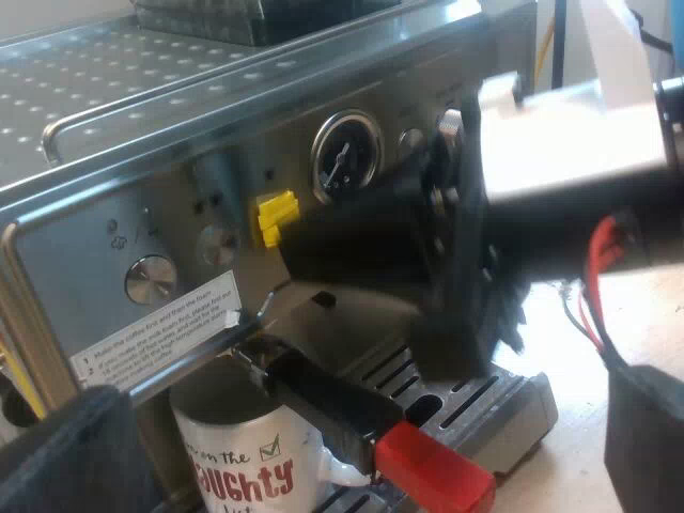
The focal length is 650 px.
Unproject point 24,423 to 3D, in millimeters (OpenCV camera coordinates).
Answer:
(-164, 76, 328)

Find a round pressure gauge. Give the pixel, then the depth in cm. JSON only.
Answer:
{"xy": [345, 156], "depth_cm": 29.1}

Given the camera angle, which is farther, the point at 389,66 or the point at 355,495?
the point at 355,495

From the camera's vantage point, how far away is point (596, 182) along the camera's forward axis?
194mm

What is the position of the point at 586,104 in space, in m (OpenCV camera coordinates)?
(0.073, -0.053, 0.203)

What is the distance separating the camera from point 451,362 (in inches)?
6.91

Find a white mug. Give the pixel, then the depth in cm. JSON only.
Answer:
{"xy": [241, 470], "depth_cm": 35.9}

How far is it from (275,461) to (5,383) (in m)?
0.142

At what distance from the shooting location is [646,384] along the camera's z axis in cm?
10.4

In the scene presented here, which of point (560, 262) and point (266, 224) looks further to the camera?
point (266, 224)

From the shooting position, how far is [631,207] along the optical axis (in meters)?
0.197

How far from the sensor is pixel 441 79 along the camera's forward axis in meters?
0.322

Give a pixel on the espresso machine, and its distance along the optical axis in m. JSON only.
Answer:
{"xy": [128, 213], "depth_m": 0.222}

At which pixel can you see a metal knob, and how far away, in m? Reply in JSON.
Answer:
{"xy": [151, 278], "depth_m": 0.237}

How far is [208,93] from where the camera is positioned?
0.253 metres

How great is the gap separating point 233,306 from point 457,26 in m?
0.176

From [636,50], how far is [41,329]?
8.03 inches

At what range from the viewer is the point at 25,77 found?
0.316 meters

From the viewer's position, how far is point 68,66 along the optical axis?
323 mm

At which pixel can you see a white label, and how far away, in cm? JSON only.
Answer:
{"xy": [160, 337], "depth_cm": 24.8}

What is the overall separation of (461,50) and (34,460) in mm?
290
